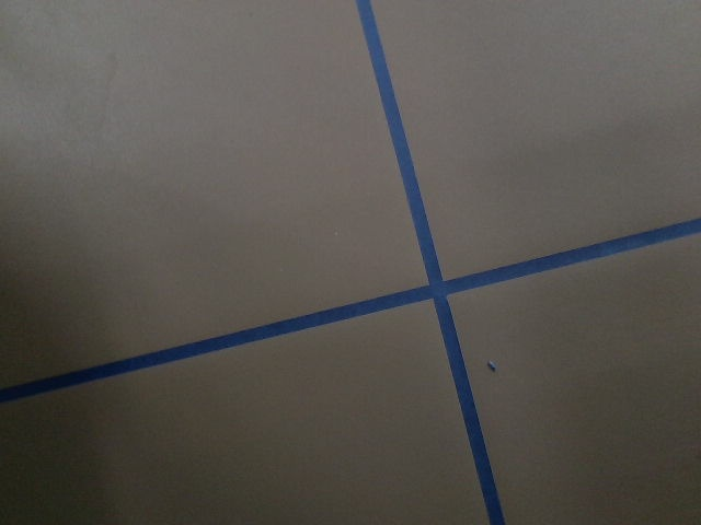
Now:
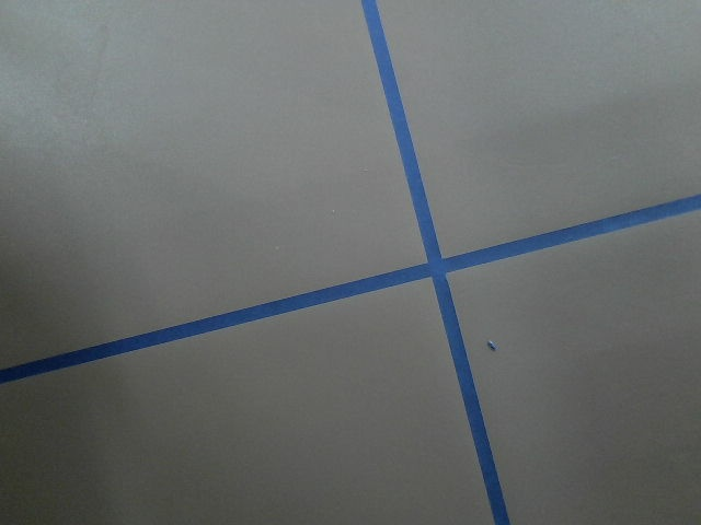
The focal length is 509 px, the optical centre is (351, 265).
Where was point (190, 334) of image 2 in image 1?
[195, 354]
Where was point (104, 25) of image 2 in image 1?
[113, 52]
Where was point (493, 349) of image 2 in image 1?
[493, 369]
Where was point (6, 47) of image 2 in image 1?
[17, 73]
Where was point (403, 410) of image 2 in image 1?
[405, 430]
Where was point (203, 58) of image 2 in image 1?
[209, 85]
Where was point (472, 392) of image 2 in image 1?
[473, 412]
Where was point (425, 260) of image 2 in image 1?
[426, 283]
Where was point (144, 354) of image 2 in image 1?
[150, 374]
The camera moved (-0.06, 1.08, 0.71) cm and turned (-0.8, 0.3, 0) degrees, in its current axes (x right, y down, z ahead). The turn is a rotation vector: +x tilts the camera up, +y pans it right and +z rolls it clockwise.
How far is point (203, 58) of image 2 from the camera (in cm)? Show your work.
In image 1: (209, 85)
Lens distortion: small
Corrected for the turn = (209, 85) rotated by (0.8, -0.3, 0) degrees = (205, 77)
Disparity in y = 77 - 58 = 19 px
Pixels from centre = 77 - 265 = -188 px
Depth = (focal length · move down - pixels from centre · move ahead) / disparity = (509 · 1.08 - (-188) · 0.71) / 19 = (549.72 - (-133.48)) / 19 = 683.2 / 19 = 36.0 cm
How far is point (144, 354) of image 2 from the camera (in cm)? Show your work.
In image 1: (150, 374)
Lens distortion: small
Corrected for the turn = (150, 374) rotated by (0.8, -0.3, 0) degrees = (147, 367)
Disparity in y = 367 - 354 = 13 px
Pixels from centre = 367 - 265 = 102 px
Depth = (focal length · move down - pixels from centre · move ahead) / disparity = (509 · 1.08 - 102 · 0.71) / 13 = (549.72 - 72.42) / 13 = 477.3 / 13 = 36.7 cm
